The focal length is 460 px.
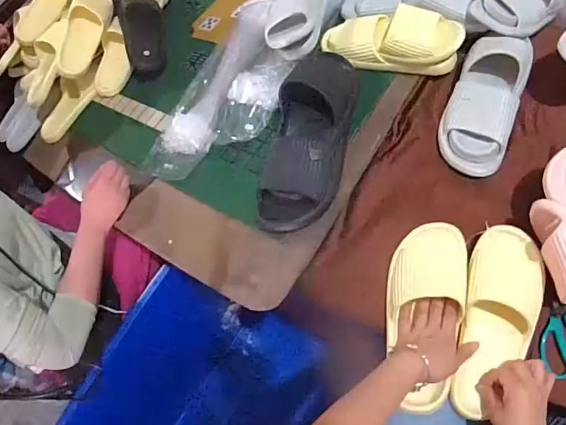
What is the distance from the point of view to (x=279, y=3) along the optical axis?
31.02 inches

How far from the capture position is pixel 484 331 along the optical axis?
0.513m

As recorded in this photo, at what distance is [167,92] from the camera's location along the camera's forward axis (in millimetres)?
938

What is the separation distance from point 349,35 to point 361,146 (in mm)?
229

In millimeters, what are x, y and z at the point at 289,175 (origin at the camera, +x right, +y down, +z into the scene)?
(10, -54, 664)

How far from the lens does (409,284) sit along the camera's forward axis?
0.561m

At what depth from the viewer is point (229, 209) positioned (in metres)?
0.701

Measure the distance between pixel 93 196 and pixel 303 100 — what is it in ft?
1.278

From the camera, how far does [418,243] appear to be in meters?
0.587

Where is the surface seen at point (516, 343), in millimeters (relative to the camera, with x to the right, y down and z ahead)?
(292, 170, 505)

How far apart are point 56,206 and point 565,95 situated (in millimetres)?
1050

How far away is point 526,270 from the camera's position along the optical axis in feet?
1.724

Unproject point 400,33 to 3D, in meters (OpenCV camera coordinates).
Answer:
(0.193, -0.304, 0.708)

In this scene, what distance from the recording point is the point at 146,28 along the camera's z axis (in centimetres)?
95.1

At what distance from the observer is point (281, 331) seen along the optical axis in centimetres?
105.4
